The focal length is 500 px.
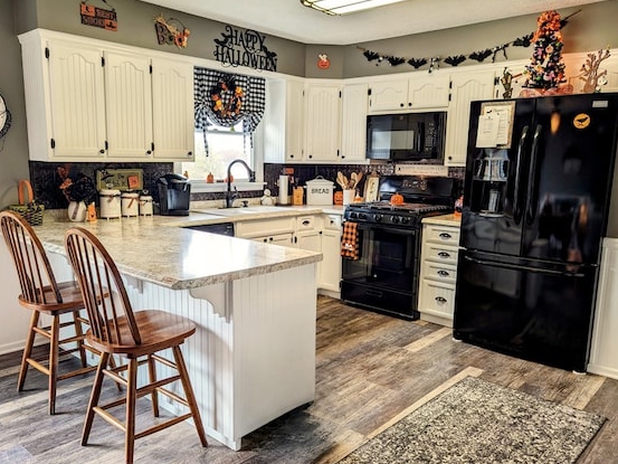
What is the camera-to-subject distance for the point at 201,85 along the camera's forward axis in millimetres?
4294

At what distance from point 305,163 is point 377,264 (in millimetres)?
1406

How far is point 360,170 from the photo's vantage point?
5.19 metres

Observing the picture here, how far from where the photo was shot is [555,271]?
3.34 metres

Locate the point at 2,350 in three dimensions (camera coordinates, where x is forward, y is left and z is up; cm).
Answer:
(337, 211, -81)

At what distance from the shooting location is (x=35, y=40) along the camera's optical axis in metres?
3.14

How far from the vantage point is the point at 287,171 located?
5171 millimetres

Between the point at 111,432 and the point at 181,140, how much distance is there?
2.29m

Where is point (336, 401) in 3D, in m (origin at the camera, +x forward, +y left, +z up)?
(2.82, -0.16, -0.96)

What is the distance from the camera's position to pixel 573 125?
320 cm

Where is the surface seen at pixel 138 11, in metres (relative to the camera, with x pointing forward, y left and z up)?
(3.65, 1.24, 1.60)

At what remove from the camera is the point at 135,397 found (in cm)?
210

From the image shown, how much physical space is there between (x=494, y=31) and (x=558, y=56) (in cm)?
76

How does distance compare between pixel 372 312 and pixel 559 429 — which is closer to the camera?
pixel 559 429

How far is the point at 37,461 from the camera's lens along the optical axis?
2177 millimetres

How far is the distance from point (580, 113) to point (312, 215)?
2344 mm

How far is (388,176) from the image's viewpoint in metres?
4.94

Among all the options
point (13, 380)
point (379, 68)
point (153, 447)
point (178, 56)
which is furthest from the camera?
point (379, 68)

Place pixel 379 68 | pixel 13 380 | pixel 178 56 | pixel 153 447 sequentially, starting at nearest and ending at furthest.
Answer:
pixel 153 447 → pixel 13 380 → pixel 178 56 → pixel 379 68

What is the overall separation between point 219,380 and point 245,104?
3.04 meters

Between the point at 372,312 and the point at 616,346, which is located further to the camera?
the point at 372,312

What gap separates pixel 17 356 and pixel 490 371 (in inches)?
126

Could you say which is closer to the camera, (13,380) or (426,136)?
(13,380)
